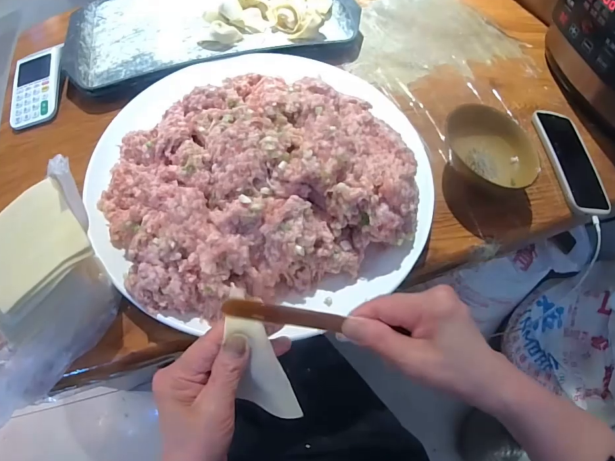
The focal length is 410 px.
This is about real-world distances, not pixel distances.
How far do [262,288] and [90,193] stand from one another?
208mm

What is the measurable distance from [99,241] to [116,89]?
0.233 m

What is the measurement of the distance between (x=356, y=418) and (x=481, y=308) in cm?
58.4

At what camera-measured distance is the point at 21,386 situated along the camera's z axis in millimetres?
277

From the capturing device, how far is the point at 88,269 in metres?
0.290

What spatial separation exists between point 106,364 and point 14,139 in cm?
35.7

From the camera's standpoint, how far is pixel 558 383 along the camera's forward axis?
31.65 inches

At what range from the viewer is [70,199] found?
280 millimetres

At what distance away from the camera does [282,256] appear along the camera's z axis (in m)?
0.320

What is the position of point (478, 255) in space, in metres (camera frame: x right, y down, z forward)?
(0.185, 0.022, 0.409)

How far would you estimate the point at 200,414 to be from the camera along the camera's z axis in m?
0.226

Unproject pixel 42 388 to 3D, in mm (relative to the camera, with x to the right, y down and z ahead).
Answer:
(-241, 138, 290)

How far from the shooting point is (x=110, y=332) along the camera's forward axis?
33.5cm

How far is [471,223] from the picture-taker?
42.0 centimetres

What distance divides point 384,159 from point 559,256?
655mm

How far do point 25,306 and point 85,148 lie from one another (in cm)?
24.9

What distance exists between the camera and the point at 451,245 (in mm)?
405

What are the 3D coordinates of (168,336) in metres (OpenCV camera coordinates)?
(-0.124, 0.094, 0.338)
